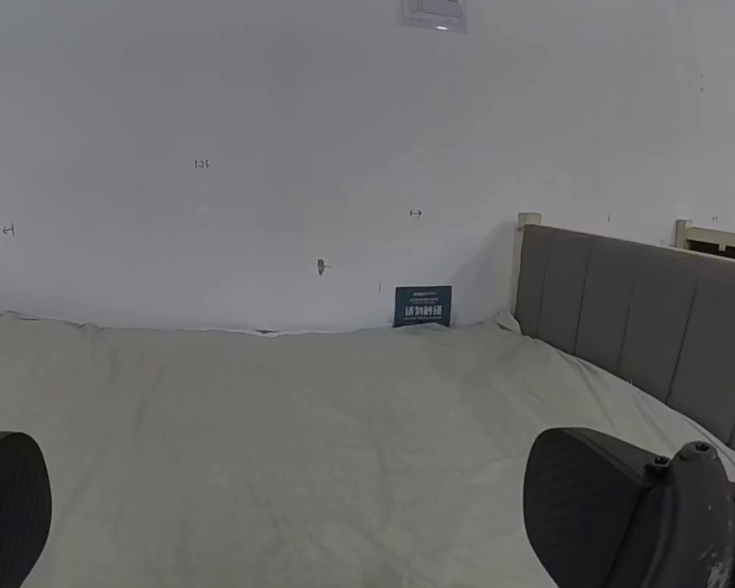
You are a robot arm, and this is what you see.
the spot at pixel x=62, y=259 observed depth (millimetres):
1029
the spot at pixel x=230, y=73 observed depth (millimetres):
1013
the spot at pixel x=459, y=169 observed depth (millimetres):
1211
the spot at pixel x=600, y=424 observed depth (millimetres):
661
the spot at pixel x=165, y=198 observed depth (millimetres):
1057
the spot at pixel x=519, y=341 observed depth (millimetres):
1069
